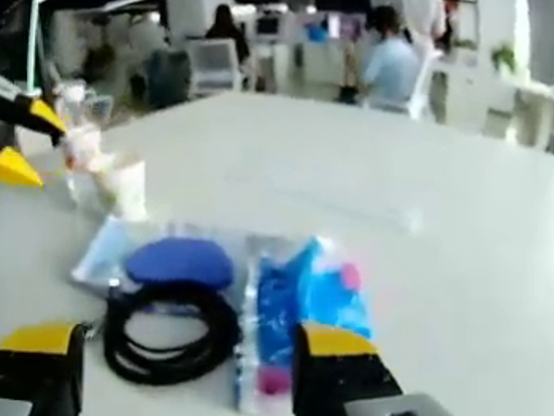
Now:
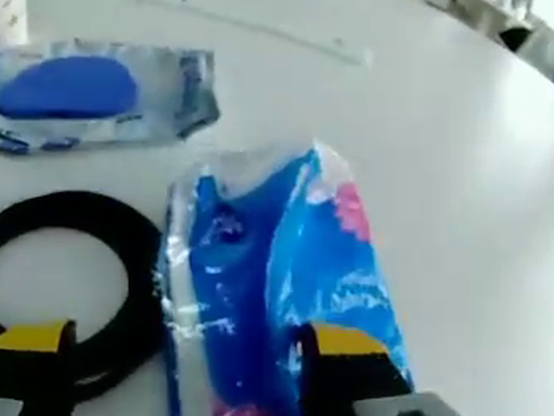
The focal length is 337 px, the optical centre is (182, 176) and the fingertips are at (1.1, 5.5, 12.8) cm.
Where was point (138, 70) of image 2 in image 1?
[232, 250]
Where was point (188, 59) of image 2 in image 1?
[271, 241]
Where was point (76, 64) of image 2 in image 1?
[187, 244]
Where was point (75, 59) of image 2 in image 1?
[185, 240]
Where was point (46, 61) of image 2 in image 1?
[163, 239]
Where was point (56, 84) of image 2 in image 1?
[172, 260]
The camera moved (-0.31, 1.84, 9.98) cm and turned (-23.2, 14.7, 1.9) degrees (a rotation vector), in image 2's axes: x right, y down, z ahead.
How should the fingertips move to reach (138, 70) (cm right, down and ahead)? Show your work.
Same point in image 1: (232, 250)
Lens distortion: too large to triangulate
Depth by eye ≈ 24.2 cm
Right of the camera ≈ -3.3 cm
Down from the camera ≈ -8.0 cm
From the fingertips = (right, down, depth) - fingertips = (-3.3, -8.0, 24.2) - (1.1, 5.5, 12.8) = (-4.4, -13.5, 11.4) cm
If I closed now, would that point be between the fingertips? no
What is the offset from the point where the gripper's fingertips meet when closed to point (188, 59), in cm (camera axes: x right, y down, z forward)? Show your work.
Same point in image 1: (271, 241)
Lens distortion: too large to triangulate
Depth by eye ≈ 24.4 cm
Right of the camera ≈ 0.4 cm
Down from the camera ≈ -8.9 cm
From the fingertips = (right, down, depth) - fingertips = (0.4, -8.9, 24.4) - (1.1, 5.5, 12.8) = (-0.7, -14.4, 11.6) cm
If I closed now, would that point be between the fingertips? no
